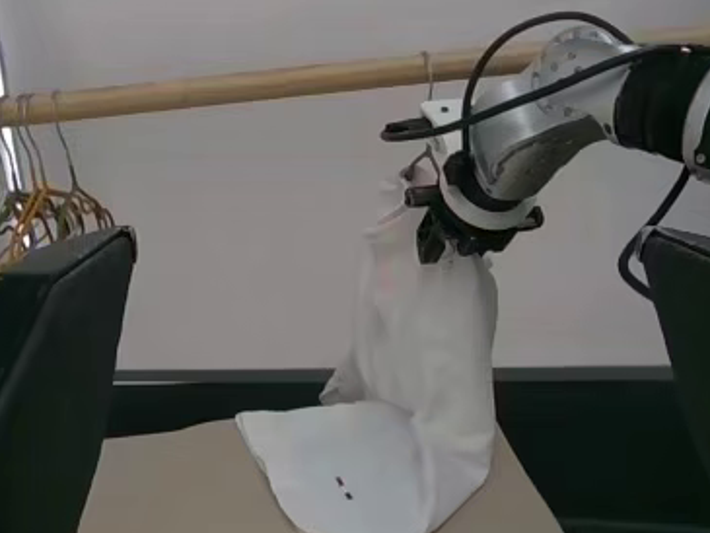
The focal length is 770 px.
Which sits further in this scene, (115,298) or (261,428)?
(261,428)

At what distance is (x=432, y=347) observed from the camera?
2.070 feet

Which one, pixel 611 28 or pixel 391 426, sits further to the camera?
pixel 391 426

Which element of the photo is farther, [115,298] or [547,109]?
[547,109]

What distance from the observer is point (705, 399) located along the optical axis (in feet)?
0.303

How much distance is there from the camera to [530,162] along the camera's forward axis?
1.593 feet

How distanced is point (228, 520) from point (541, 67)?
380mm

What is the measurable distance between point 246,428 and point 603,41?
443 mm

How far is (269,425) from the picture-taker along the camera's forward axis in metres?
0.696

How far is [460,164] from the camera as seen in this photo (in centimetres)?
52.6

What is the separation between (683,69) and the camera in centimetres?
38.6

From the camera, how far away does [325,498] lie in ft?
1.882

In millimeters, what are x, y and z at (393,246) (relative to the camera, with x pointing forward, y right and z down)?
(631, 31, -17)

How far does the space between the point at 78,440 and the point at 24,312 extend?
17mm

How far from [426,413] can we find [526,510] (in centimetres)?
12.2

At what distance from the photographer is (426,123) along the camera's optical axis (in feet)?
1.752

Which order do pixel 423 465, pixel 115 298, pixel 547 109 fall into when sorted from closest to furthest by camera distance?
pixel 115 298
pixel 547 109
pixel 423 465

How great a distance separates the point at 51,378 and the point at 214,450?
0.620 metres

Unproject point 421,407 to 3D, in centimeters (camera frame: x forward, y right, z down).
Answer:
(64.4, 5.3, 11.5)

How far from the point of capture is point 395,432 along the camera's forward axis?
660 millimetres

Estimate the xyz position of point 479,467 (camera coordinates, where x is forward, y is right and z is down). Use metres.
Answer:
(0.592, 0.093, 0.151)

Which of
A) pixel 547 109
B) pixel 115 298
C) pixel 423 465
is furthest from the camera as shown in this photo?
pixel 423 465

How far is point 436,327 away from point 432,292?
0.029 m
